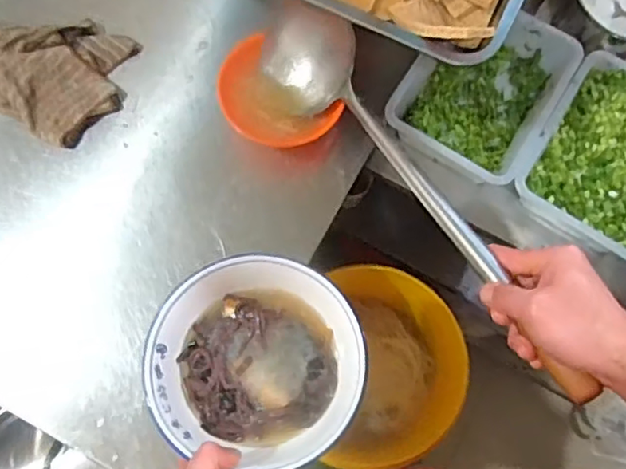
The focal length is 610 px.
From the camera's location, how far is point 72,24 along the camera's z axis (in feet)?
2.550

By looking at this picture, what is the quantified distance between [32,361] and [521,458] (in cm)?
115.0

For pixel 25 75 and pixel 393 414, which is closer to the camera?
pixel 25 75

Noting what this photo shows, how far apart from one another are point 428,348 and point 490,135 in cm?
32.7

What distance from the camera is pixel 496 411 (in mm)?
1423

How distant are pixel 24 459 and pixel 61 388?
0.787 metres

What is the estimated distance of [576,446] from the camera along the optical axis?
1.318 meters

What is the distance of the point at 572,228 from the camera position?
2.370ft

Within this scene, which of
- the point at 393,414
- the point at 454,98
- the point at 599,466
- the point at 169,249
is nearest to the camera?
the point at 169,249

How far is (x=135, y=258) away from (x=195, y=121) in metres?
0.183

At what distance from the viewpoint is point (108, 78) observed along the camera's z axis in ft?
2.491

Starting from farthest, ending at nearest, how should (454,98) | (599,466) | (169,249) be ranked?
(599,466)
(454,98)
(169,249)

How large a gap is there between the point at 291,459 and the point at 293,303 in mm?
151

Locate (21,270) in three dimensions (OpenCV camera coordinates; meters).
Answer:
(-0.335, 0.042, 0.711)

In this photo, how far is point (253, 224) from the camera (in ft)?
2.365

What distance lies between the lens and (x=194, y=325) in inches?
24.15

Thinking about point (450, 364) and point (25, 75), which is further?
point (450, 364)

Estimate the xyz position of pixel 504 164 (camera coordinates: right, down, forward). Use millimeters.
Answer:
(237, -86, 756)

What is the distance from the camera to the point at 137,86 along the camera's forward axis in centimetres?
76.9

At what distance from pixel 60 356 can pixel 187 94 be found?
0.342 meters

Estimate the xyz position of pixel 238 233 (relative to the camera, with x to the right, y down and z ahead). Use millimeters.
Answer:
(-86, -1, 717)

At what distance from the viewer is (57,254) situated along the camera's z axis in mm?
713

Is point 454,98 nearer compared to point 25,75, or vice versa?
point 25,75
